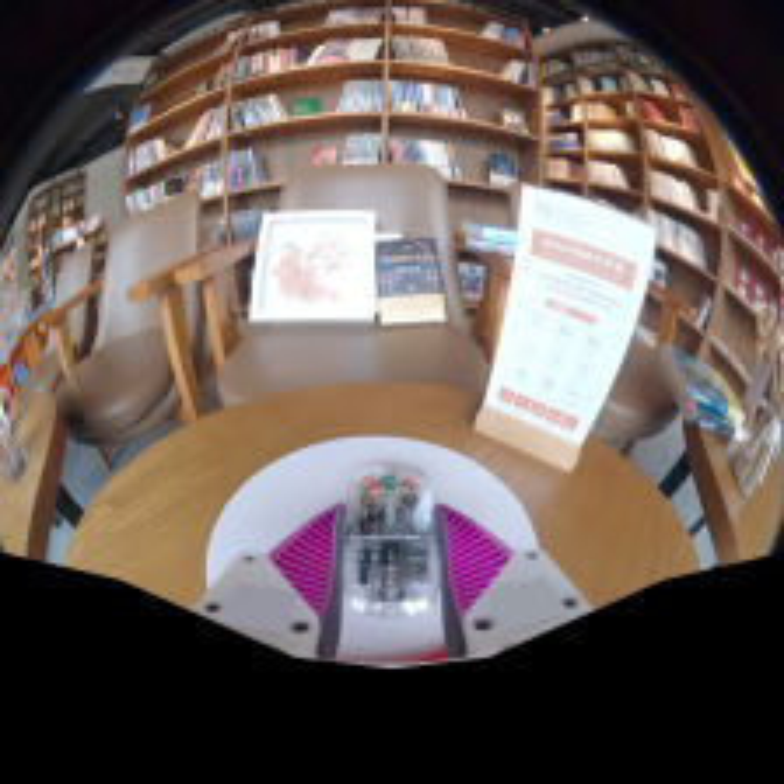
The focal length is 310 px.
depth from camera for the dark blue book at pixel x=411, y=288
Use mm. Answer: 692
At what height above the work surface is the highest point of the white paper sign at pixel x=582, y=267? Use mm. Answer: 213
